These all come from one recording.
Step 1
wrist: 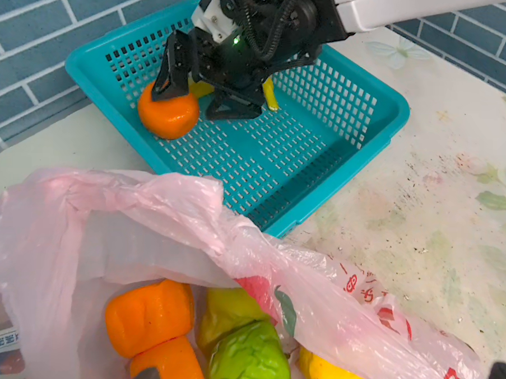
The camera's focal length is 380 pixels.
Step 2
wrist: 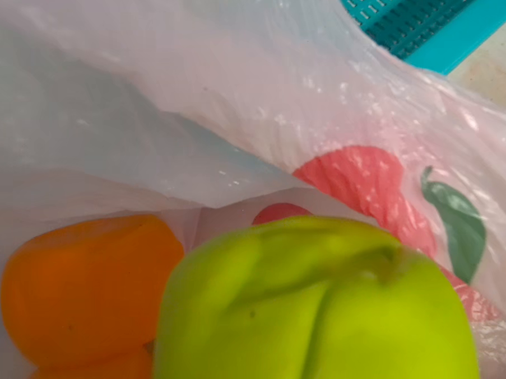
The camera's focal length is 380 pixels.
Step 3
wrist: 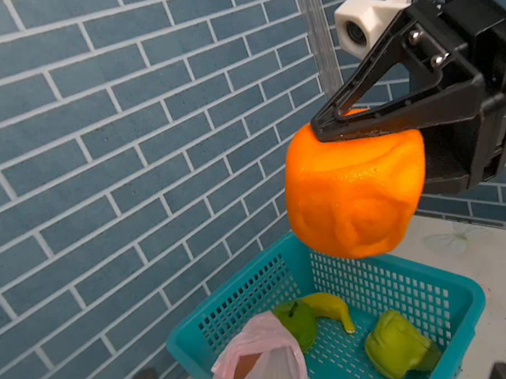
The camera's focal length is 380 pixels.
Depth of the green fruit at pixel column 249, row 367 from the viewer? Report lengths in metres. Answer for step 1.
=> 0.321
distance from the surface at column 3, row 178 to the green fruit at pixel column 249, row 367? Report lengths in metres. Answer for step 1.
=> 0.409
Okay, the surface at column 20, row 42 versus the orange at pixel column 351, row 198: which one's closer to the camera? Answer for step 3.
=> orange at pixel column 351, row 198
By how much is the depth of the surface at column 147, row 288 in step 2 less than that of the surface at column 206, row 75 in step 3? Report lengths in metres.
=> 0.470
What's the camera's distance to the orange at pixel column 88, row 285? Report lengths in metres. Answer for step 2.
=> 0.171
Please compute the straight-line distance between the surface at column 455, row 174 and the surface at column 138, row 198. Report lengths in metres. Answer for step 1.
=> 0.426
